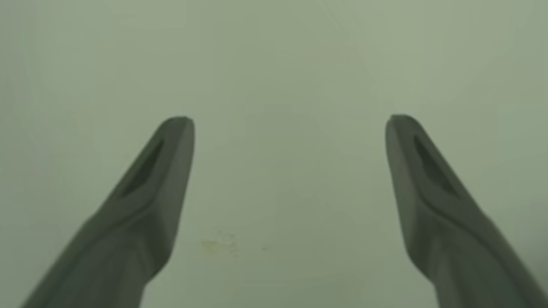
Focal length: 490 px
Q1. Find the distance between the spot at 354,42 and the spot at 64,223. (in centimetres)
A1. Approximately 31.4cm

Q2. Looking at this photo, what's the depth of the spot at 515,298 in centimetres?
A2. Approximately 6.9cm

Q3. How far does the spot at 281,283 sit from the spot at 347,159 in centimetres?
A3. Approximately 13.8cm

